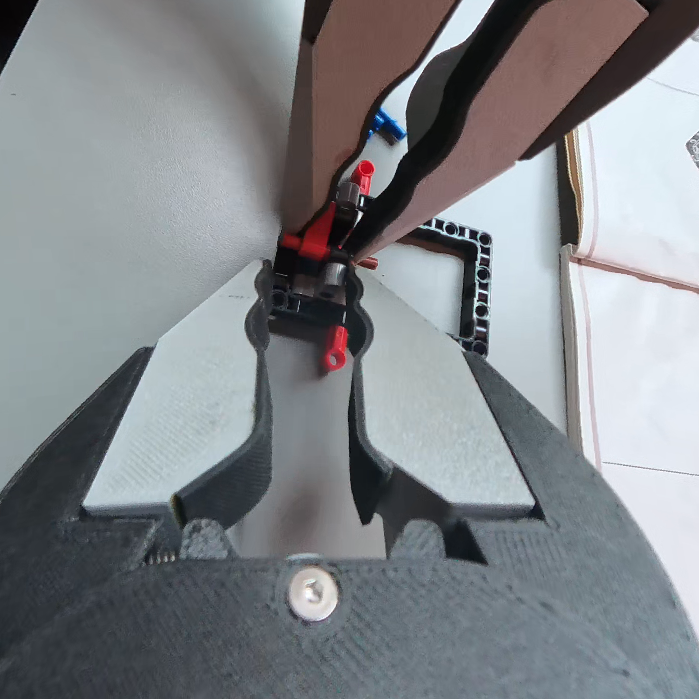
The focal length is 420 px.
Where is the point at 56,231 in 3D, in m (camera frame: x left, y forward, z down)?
(0.104, 0.134, -0.042)

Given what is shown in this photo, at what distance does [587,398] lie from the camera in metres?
0.182

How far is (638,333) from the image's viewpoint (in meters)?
0.196

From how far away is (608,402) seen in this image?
0.185 meters

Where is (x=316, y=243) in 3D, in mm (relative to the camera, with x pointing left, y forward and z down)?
(12, 135, -36)

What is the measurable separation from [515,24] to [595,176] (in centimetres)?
12.8

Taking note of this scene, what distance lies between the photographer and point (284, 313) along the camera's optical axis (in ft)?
0.482

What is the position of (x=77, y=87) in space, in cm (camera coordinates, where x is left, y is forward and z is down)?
(10.7, 14.4, -10.3)

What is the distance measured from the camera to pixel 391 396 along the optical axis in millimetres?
85

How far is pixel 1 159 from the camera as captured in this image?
132mm

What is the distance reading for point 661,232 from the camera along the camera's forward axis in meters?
0.205

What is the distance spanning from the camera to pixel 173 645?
48 millimetres

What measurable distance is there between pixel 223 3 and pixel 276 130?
0.227 ft

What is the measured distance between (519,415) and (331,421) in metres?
0.080

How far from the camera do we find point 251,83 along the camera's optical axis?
0.546ft

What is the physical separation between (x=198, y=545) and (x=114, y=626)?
1.3cm

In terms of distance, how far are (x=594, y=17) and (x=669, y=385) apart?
157 mm
